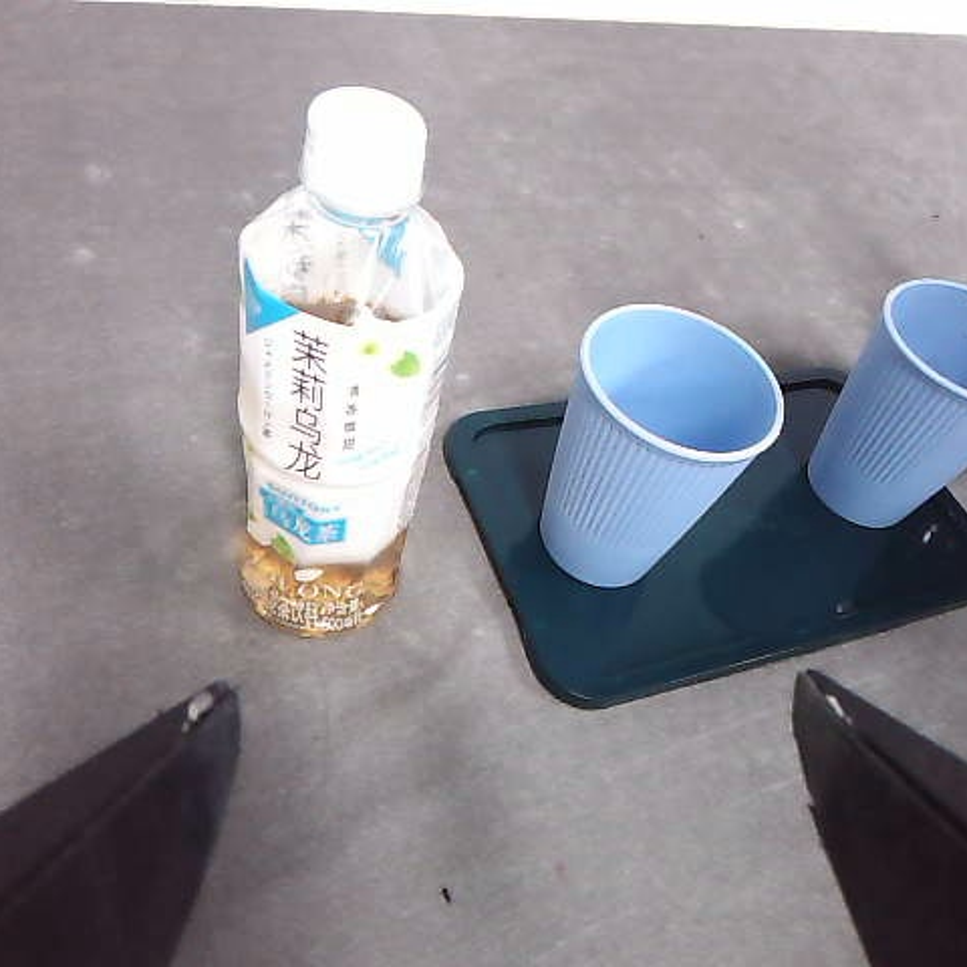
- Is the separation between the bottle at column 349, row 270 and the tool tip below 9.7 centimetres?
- no
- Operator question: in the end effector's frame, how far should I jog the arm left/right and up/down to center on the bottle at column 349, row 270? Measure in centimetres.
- left: 5 centimetres / up: 4 centimetres
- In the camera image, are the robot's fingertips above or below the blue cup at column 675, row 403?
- below
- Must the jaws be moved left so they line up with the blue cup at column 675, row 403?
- no
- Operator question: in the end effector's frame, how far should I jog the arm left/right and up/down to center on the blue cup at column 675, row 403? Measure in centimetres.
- right: 7 centimetres / down: 4 centimetres
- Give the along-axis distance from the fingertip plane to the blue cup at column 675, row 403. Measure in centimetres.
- 28 centimetres
